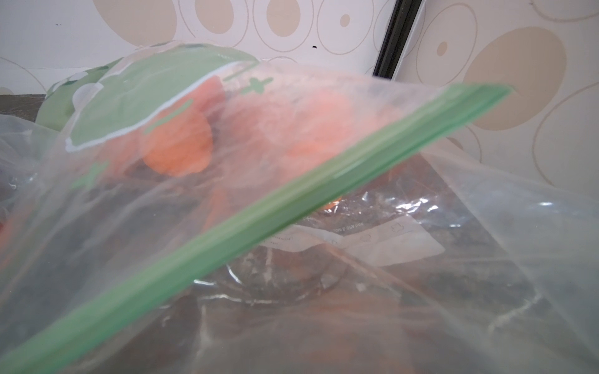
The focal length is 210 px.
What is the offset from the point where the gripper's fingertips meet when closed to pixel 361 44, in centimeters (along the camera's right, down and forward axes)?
(12.2, -30.7, 31.1)

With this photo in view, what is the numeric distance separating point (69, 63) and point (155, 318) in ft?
1.399

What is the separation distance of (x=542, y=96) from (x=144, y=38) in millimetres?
541

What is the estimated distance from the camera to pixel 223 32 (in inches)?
13.94

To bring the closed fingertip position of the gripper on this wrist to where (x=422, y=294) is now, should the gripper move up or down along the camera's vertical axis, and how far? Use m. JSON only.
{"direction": "down", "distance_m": 0.034}

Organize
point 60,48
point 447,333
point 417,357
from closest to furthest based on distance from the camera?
1. point 417,357
2. point 447,333
3. point 60,48

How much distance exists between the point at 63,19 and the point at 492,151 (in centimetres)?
62.4

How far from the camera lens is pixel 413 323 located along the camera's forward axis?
0.276 ft

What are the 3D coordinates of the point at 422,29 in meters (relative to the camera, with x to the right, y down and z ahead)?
(0.217, -0.256, 0.366)

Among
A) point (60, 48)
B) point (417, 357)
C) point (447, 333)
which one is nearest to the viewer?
point (417, 357)

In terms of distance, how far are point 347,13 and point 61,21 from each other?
1.440ft

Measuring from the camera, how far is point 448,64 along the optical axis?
32.5 centimetres

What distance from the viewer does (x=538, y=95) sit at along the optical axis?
8.98 inches

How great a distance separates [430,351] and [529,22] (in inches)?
13.55

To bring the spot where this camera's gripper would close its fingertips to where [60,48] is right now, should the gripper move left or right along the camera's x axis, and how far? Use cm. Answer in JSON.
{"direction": "left", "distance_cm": 36.7}

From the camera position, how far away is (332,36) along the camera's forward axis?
0.389m

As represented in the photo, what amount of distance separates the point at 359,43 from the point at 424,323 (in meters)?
0.453

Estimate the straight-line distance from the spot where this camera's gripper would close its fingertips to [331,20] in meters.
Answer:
0.430

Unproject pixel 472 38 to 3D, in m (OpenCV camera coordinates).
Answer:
(0.241, -0.190, 0.289)

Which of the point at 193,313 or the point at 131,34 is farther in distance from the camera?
the point at 131,34

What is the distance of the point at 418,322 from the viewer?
80 mm

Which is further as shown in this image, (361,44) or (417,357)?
(361,44)

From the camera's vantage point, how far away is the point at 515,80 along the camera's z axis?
246 mm

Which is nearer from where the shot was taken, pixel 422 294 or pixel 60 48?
pixel 422 294

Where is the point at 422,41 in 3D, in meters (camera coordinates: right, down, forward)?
(0.219, -0.238, 0.368)

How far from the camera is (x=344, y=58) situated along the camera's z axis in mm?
418

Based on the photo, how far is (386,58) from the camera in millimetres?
416
